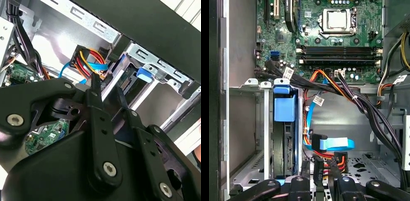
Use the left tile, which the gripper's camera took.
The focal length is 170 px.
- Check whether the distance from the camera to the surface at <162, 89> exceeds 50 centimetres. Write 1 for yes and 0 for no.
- 0
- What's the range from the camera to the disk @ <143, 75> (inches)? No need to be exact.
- Approximately 7 inches.
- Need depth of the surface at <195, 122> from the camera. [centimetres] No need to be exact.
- Approximately 20 centimetres.
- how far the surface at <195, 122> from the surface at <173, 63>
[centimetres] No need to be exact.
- Approximately 8 centimetres.
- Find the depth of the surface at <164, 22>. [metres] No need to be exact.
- Approximately 0.14 metres.
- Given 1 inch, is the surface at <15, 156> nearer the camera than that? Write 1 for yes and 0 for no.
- 0
